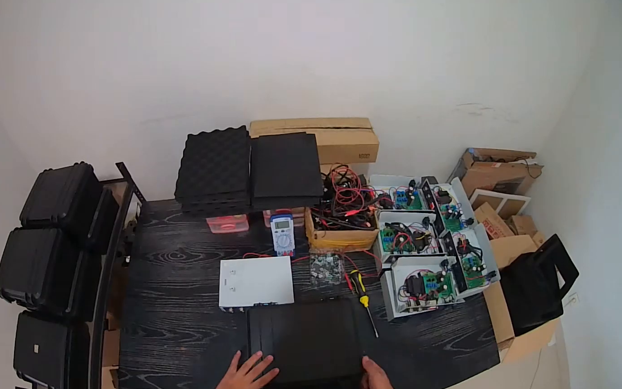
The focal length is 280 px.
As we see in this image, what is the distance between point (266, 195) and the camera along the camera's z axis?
732 mm

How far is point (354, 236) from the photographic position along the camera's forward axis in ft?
2.52

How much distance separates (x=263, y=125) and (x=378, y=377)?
3.472ft

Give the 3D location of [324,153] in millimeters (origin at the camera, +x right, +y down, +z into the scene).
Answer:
(58, -170, 1153)

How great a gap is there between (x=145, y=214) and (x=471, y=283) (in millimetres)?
1185

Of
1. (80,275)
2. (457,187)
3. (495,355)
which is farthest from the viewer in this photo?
(457,187)

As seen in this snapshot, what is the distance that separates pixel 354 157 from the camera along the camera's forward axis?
120.5 centimetres

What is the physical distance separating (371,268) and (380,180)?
29.8 centimetres

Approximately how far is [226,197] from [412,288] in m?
0.57

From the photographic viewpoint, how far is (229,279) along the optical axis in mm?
722

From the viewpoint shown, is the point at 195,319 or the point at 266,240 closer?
the point at 195,319

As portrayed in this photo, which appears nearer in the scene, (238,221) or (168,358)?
(168,358)

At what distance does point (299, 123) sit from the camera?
3.940 feet

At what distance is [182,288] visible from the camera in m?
0.75

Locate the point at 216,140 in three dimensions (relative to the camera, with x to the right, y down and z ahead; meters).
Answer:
(-0.283, -0.165, 0.788)

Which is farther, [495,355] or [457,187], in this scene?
[457,187]

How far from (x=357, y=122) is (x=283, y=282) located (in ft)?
2.73

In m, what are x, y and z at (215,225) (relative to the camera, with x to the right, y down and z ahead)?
(-0.312, 0.100, 0.869)

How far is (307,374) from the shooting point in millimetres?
543

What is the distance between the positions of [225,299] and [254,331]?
0.15 metres

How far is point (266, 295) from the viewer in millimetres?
697

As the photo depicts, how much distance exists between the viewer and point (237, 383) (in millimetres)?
480

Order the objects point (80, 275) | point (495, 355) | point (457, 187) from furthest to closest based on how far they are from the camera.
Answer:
point (457, 187) > point (495, 355) > point (80, 275)
